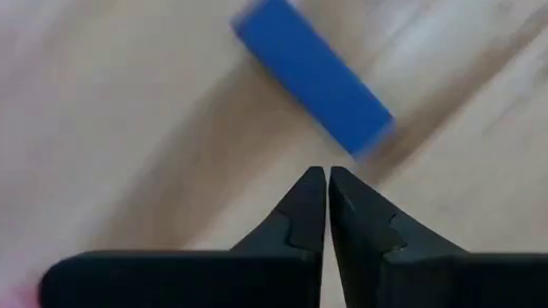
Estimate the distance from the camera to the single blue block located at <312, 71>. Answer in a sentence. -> In this image, the depth of the single blue block located at <312, 71> is roughly 15.3 centimetres.
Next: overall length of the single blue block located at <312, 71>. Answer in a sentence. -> In real life, the single blue block located at <312, 71> is about 8.7 centimetres long.
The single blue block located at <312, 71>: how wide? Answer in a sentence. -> The single blue block located at <312, 71> has a width of 2.7 centimetres.
